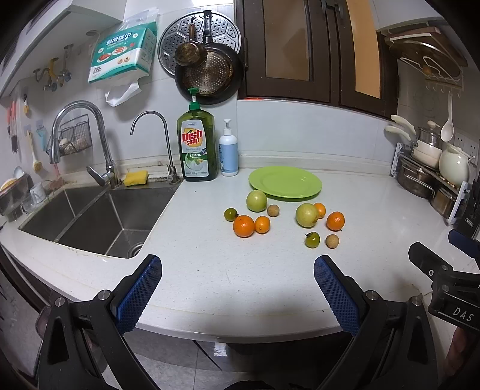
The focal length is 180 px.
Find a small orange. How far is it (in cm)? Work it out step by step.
Location: (244, 225)
Edges: (232, 226), (255, 226)
Span in pixels = 255 − 232 = 23 px
Physical span ≈ 4.2 cm
Depth = focal length × physical span ÷ span in pixels = 180 × 4.2 ÷ 23 = 32.9 cm
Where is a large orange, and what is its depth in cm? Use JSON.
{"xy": [335, 221], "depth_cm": 34.1}
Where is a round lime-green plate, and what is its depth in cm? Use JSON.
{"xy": [282, 182], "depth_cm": 55.1}
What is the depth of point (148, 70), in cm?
45.0
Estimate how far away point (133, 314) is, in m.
0.066
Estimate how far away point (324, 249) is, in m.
0.314
